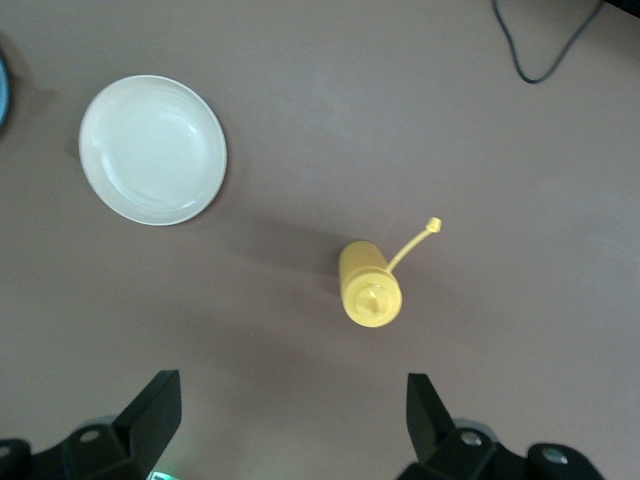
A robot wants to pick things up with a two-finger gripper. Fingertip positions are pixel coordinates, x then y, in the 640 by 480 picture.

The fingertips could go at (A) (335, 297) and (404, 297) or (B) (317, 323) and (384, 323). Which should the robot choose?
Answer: A

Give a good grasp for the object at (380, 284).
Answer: [[332, 297], [403, 275]]

